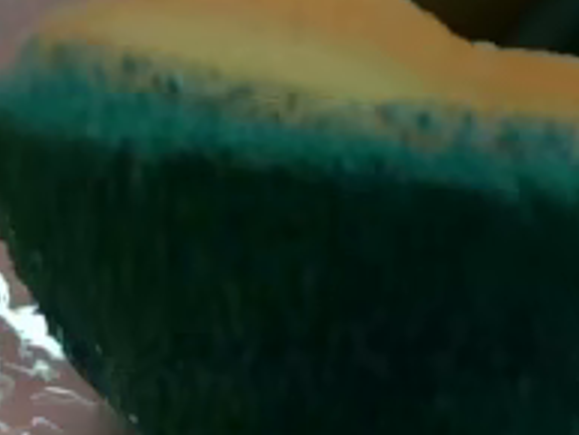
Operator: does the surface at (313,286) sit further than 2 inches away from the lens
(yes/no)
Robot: Yes
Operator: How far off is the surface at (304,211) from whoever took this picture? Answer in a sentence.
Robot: The distance from the camera to the surface at (304,211) comes out to 2.4 inches.
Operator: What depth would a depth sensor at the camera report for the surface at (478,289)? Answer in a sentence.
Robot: The distance from the camera to the surface at (478,289) is 2.4 inches.
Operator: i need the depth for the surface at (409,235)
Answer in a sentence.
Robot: Looking through the camera, the surface at (409,235) is about 2.4 inches away.
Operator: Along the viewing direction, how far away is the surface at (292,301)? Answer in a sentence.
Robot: The image puts the surface at (292,301) at a depth of 2.4 inches.
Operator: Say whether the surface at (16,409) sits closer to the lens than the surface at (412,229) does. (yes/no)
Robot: No
